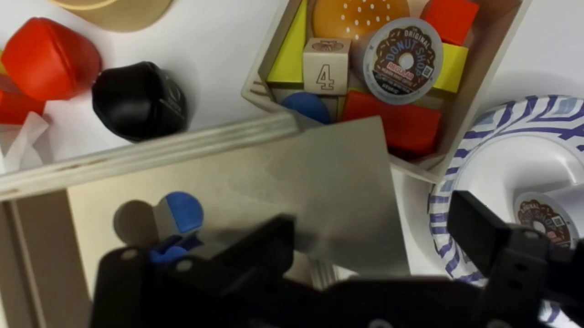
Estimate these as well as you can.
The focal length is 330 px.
Q1. What's the depth of the shape sorter @ (256, 182) in this frame?
(1) 5.2 cm
(2) 3.2 cm
(3) 14.0 cm
(4) 8.5 cm
A1. 3

Q2. Give me the depth of the spot at (450, 184).
(1) 39.7 cm
(2) 121.8 cm
(3) 22.7 cm
(4) 69.6 cm
A2. 3

Q3. does the camera sit more than 20 cm from the spot at (231, 49)
(1) Yes
(2) No
A3. 1

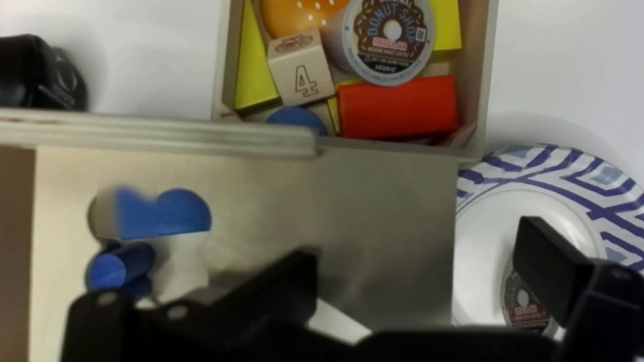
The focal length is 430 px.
Q4. What's the depth of the spot at (628, 13) in this frame?
(1) 40.5 cm
(2) 26.2 cm
A4. 2

Q5. Give me the depth of the bowl @ (625, 199).
(1) 50.9 cm
(2) 23.2 cm
A5. 2

Q6. does the camera sit more than 30 cm from the spot at (420, 95)
(1) Yes
(2) No
A6. 2

